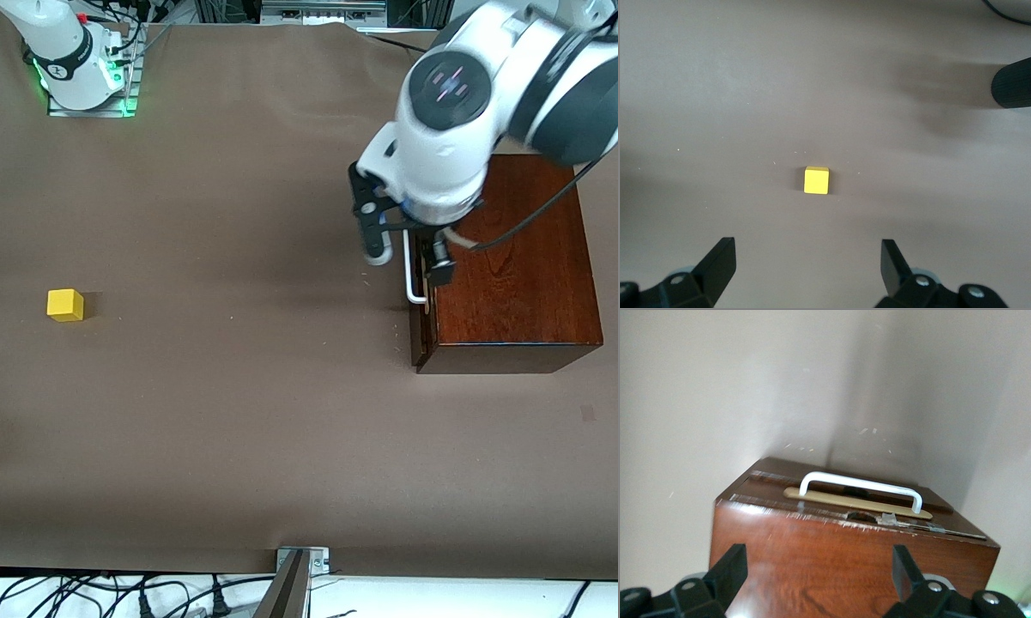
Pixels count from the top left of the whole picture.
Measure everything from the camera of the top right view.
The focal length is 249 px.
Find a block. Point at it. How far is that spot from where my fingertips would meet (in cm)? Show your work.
Where the fingertips would meet: pixel (810, 245), depth: about 16.4 cm
Block: pixel (817, 181), depth: about 51.6 cm
Ahead = object depth - fingertip depth = 51.6 - 16.4 = 35.2 cm
Right of the fingertips: about -0.9 cm
Down from the fingertips: about -0.5 cm
Straight-line distance = sqrt(ahead^2 + right^2 + down^2) = sqrt(35.2^2 + (-0.9)^2 + (-0.5)^2) = 35.2 cm
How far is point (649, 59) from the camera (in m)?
0.54
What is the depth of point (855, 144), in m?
0.56
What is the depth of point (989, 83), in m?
0.54
